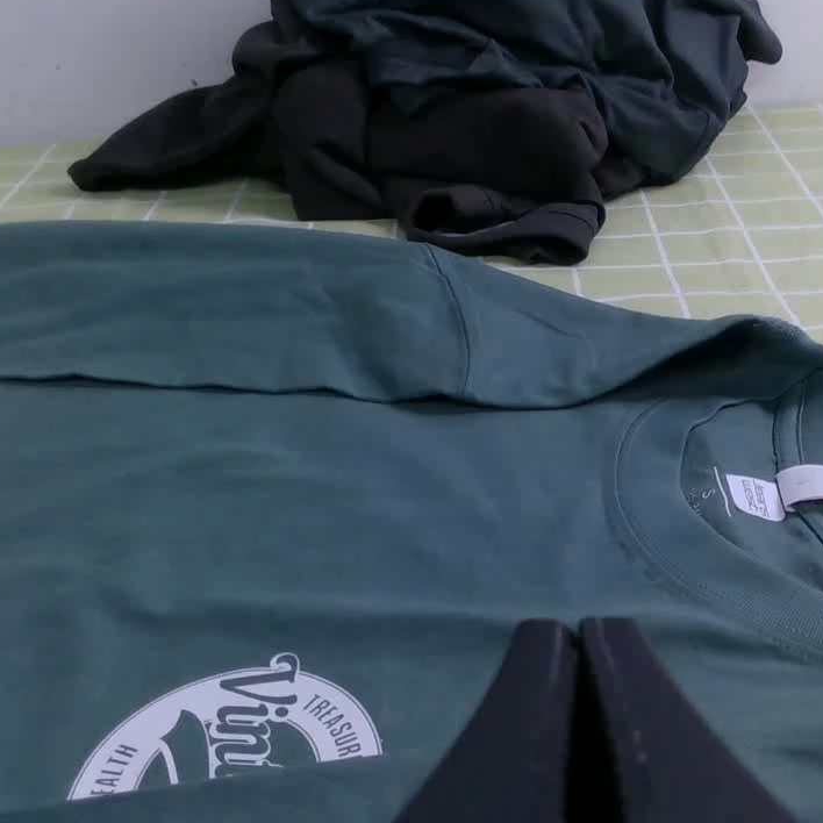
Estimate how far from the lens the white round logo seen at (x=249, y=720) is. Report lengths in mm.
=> It's roughly 303 mm from the lens.
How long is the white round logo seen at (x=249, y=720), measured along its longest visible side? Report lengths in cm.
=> It's about 7.0 cm long.
